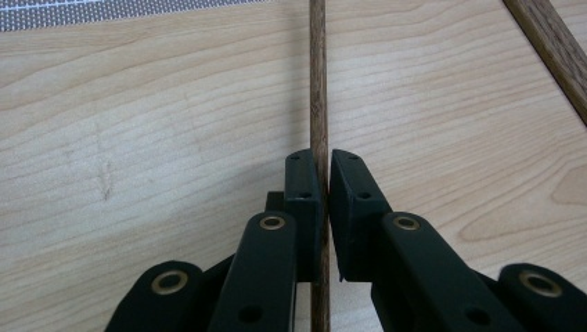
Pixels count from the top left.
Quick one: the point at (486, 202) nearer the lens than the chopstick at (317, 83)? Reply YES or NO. NO
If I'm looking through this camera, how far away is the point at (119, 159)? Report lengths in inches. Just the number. 4.7
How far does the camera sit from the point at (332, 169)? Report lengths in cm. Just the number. 9.9
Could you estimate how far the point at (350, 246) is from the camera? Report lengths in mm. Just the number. 79
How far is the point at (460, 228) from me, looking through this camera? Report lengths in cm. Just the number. 13.3
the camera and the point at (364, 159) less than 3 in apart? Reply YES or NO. NO
